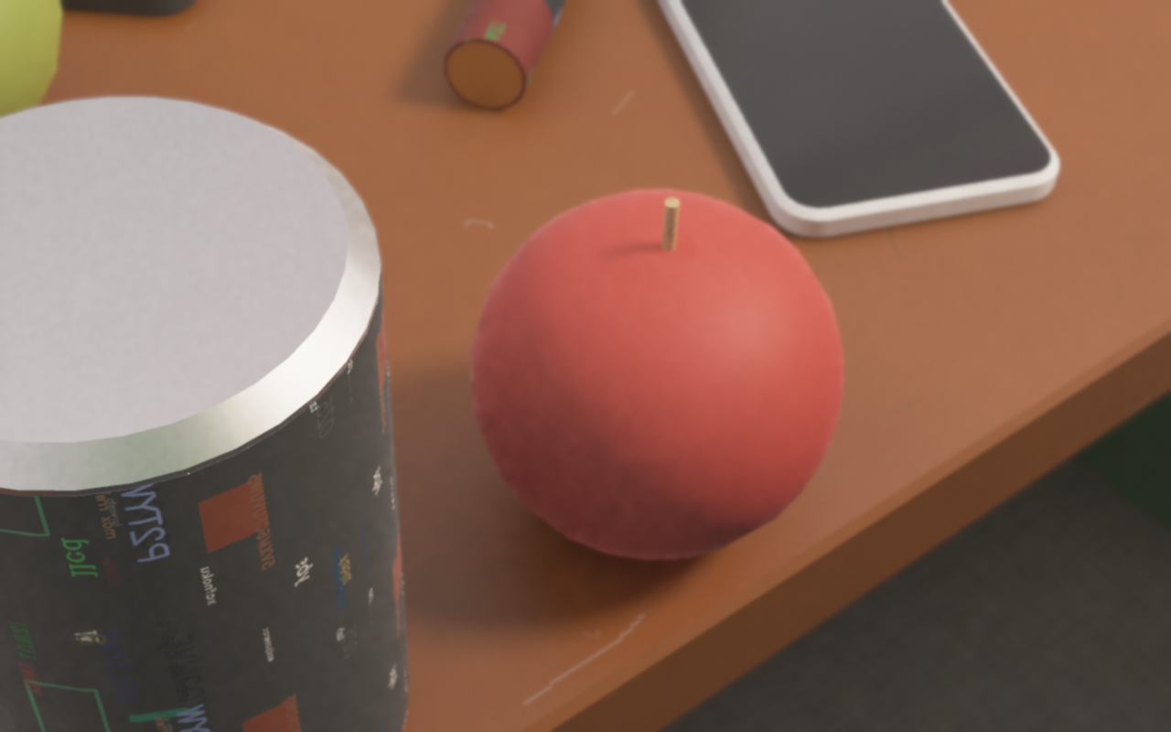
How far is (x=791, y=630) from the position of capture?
0.352 metres

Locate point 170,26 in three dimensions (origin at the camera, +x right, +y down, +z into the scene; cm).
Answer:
(-10.6, -8.7, 44.5)

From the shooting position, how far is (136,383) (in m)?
0.212

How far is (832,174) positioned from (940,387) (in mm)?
62

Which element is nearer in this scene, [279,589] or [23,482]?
[23,482]

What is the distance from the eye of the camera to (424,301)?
38.0 centimetres

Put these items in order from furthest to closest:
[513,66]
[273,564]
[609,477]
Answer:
[513,66] > [609,477] > [273,564]

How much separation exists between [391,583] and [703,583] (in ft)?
0.266

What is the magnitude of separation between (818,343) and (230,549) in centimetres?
12.1

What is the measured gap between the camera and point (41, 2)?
1.246 feet

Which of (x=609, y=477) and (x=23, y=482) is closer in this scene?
(x=23, y=482)

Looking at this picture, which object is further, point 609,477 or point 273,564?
point 609,477

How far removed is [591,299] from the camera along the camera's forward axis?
295 mm

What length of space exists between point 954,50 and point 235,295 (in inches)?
10.38

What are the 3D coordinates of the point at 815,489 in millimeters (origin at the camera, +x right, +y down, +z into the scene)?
(46, 25, 347)

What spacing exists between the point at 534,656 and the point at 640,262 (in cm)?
7.6

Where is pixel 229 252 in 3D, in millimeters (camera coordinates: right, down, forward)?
(-47, -15, 228)

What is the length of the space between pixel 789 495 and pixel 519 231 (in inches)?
4.52

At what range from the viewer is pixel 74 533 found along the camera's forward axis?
0.211m

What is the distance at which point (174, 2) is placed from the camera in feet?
1.459

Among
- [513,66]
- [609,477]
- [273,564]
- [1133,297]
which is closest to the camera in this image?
[273,564]

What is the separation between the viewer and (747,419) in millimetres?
293

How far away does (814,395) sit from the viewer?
302 millimetres
